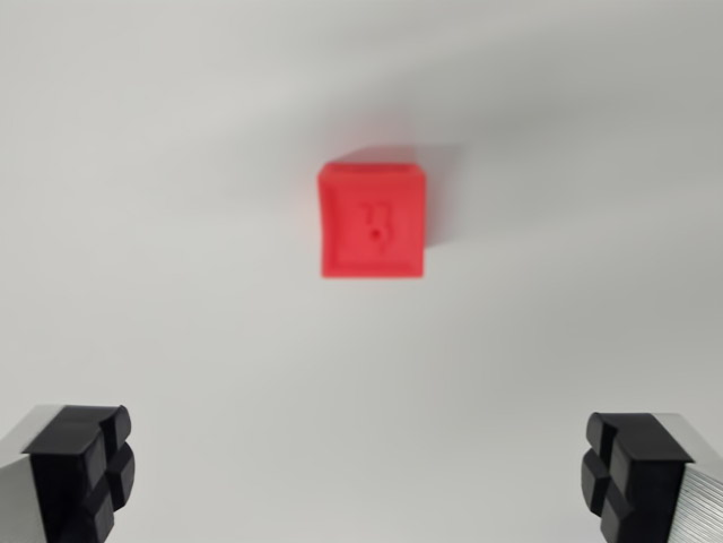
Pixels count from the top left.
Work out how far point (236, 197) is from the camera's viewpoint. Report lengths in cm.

34.0 cm

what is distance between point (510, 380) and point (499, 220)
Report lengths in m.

0.107 m

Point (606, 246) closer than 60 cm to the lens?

yep

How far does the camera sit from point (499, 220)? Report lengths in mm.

341 mm

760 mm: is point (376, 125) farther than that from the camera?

nope

